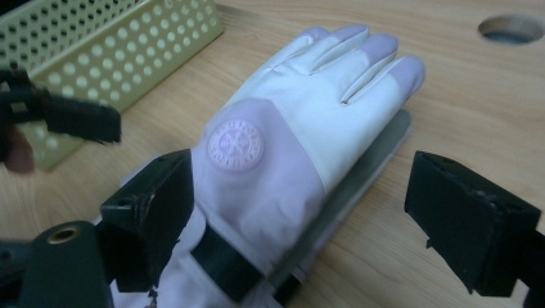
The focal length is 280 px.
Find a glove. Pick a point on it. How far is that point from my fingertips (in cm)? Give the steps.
Where the fingertips would meet: at (294, 170), depth ≈ 11.2 cm
Glove: at (303, 118), depth ≈ 15.0 cm
Forward = object depth - fingertip depth = 15.0 - 11.2 = 3.8 cm
Right of the fingertips ≈ 0.8 cm
Down from the fingertips ≈ -2.5 cm
Total distance = sqrt(forward^2 + right^2 + down^2) = sqrt(3.8^2 + 0.8^2 + (-2.5)^2) = 4.6 cm
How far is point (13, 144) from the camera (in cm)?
15.3
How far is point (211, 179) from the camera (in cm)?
13.7
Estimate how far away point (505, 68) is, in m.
0.234
